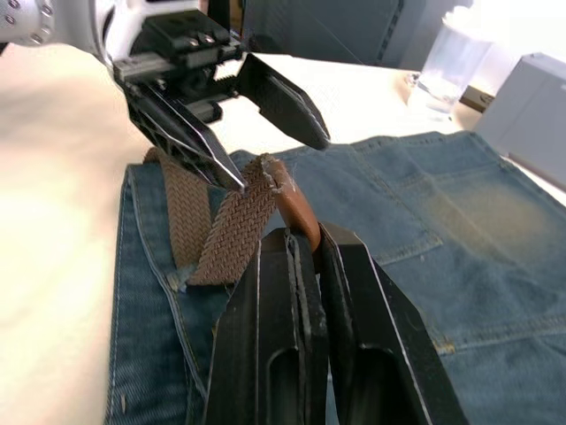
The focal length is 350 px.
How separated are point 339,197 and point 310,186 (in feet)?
0.099

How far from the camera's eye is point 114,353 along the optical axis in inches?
7.49

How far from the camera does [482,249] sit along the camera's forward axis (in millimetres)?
335

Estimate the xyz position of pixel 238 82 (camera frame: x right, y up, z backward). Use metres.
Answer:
(-0.028, 0.080, -0.224)

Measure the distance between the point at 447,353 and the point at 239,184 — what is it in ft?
0.618

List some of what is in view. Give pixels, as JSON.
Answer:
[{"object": "braided belt", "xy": [232, 232]}]

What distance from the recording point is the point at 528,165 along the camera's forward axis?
500mm

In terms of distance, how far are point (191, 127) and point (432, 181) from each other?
0.327 meters

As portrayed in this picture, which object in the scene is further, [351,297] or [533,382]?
[533,382]

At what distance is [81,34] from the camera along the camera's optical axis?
200 mm

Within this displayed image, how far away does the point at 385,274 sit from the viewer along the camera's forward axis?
0.071 metres

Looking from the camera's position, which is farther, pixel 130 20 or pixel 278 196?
pixel 130 20

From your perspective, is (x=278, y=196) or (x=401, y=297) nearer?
(x=401, y=297)

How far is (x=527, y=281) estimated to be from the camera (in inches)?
11.97

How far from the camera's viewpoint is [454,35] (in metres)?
0.495

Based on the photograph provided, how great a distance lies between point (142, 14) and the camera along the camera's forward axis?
0.174 meters

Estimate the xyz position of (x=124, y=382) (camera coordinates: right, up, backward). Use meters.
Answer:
(-0.082, -0.090, -0.179)

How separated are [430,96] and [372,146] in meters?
0.190
